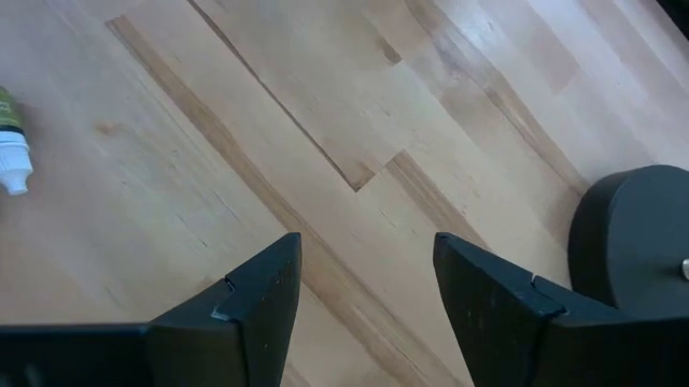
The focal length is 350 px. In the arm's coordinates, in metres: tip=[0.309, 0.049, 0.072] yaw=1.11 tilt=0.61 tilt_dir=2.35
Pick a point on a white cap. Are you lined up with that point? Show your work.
White cap: pixel (17, 168)
Where the gripper would land if it went straight down: (327, 259)
Offset right in the image ~ -0.138 m
Offset up in the image ~ 0.034 m
Image right, in the arm's axes = (cos(yaw), sin(yaw)) = (cos(1.11), sin(1.11)) = (0.445, 0.896)
Image up, in the arm's axes = (-sin(yaw), cos(yaw)) = (-0.896, 0.445)
Move = offset right * image right + offset up * image up = -0.138 * (0.445, 0.896) + 0.034 * (-0.896, 0.445) = (-0.092, -0.109) m
New position = tip + move = (0.309, 0.049) + (-0.092, -0.109) = (0.217, -0.060) m
Distance to move = sqrt((-0.092)**2 + (-0.109)**2) = 0.143 m
Lined up (within 0.02 m)? 0.143 >= 0.02, so no
